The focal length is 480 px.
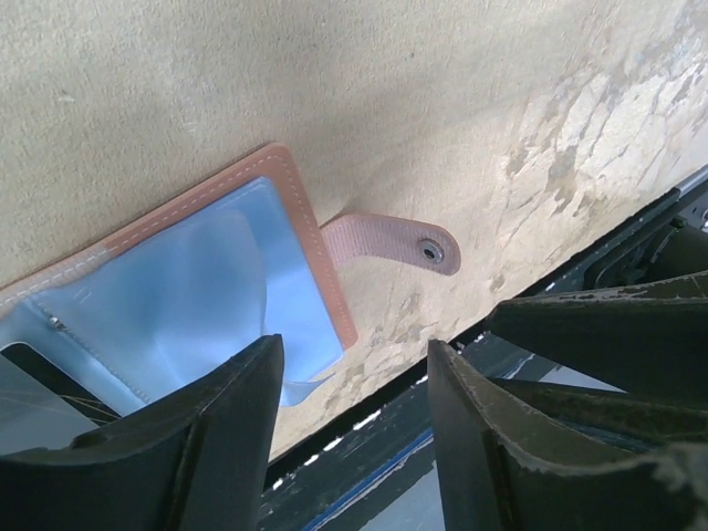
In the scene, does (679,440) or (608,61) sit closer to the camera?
(679,440)

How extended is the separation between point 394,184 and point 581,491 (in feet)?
0.505

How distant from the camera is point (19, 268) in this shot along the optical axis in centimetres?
12.4

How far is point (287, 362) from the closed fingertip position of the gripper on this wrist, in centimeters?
5.0

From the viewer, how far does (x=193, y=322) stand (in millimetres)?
156

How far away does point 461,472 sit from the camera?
0.089m

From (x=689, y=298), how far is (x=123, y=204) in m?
0.146

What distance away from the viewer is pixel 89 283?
0.429 ft

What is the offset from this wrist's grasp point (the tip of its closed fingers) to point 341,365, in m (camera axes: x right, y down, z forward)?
(-0.006, 0.022, 0.080)

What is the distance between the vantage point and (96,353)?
14.2cm

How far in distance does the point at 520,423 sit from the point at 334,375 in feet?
0.513

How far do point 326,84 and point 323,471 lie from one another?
0.672 ft

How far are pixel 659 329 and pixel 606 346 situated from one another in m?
0.015

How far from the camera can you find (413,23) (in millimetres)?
155

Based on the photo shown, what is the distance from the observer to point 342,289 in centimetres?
20.0

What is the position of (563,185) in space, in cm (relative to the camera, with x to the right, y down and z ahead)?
(12.2, -4.7, 27.0)

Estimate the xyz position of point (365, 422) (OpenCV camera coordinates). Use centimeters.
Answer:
(0.7, 8.7, 26.4)

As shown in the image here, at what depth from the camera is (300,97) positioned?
145mm

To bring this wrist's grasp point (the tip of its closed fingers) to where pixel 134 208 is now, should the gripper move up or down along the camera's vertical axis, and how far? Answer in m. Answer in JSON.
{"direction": "up", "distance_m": 0.041}

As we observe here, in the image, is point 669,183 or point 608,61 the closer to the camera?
point 608,61

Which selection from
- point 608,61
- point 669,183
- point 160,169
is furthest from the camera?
point 669,183

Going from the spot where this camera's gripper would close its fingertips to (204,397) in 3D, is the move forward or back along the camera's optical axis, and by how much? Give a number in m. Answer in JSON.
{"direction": "back", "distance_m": 0.053}

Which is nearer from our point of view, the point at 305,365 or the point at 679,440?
the point at 679,440

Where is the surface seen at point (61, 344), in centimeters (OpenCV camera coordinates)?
(-8.1, 2.2, 13.4)

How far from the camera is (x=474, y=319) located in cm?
28.8

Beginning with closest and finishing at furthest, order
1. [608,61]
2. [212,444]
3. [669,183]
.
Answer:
[212,444] < [608,61] < [669,183]

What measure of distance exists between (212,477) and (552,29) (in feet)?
0.681
